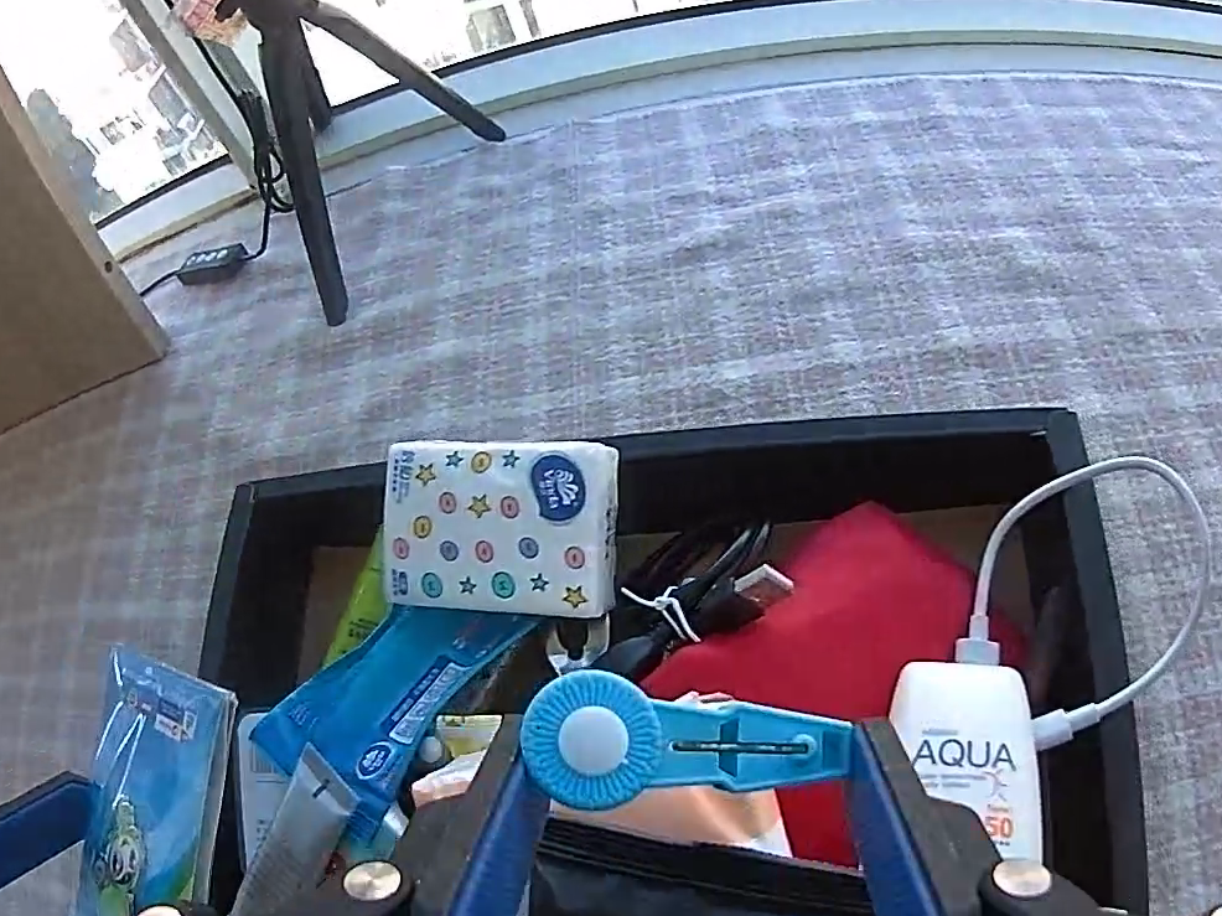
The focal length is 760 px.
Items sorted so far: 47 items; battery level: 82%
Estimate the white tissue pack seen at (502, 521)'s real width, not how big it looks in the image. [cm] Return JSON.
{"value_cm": 4.9}
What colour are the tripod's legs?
Black
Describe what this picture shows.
A gripper holds a light blue plastic item over a black-sided box of mixed items, including a tissue pack, cables and something red, on a checked cloth surface near a window with a tripod.
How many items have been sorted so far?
So far, 47 items have been sorted.
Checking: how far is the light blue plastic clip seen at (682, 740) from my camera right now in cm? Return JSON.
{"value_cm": 10.3}
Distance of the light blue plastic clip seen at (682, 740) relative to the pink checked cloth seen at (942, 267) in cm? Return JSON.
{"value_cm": 25.9}
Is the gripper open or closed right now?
The gripper is partly open, with its jaws on either side of a blue plastic piece.
